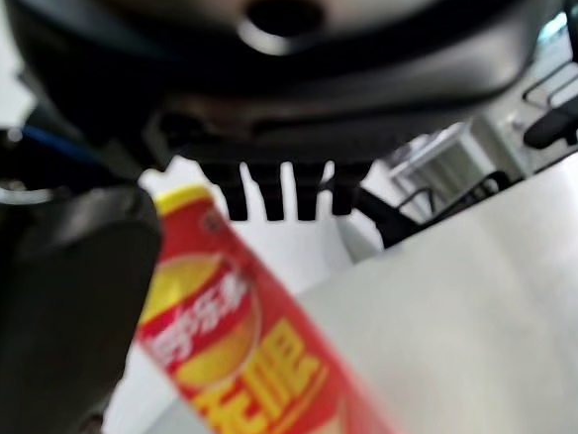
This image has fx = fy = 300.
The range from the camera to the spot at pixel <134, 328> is 7 cm.
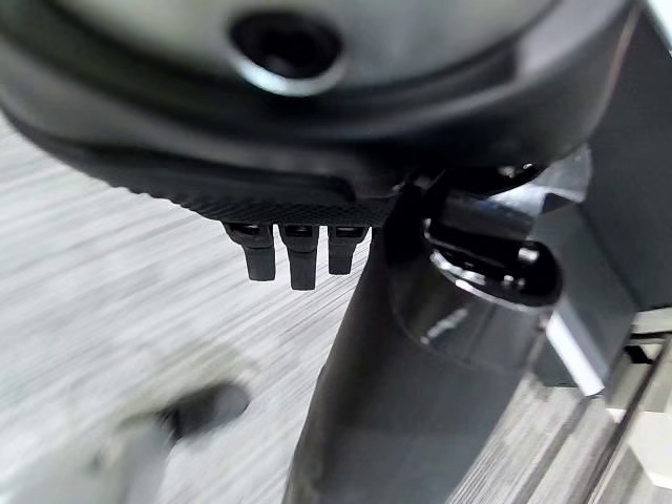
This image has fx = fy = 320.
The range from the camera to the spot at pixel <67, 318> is 51 cm.
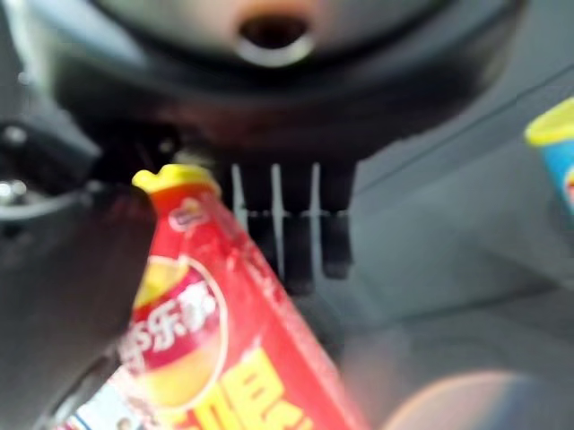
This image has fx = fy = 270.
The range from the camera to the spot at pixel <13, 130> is 5 cm.
